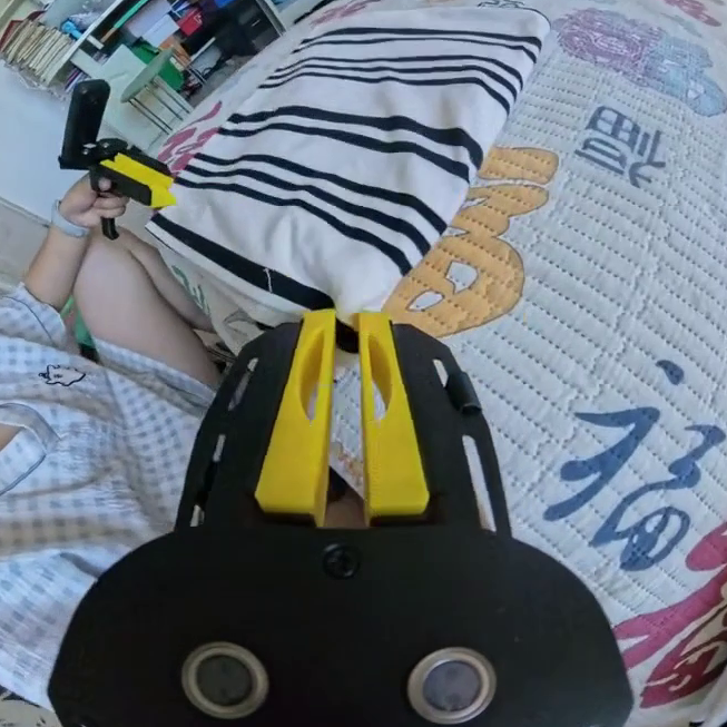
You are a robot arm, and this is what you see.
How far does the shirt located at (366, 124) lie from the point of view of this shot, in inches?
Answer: About 7.6 inches
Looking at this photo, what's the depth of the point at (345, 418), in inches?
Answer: About 7.3 inches
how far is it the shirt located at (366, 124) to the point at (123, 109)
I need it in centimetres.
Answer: About 181.1 centimetres
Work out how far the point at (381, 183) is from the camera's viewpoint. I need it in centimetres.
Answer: About 18.2 centimetres
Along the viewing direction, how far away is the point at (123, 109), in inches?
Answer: About 37.5 inches
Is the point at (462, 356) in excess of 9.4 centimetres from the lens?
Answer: Yep
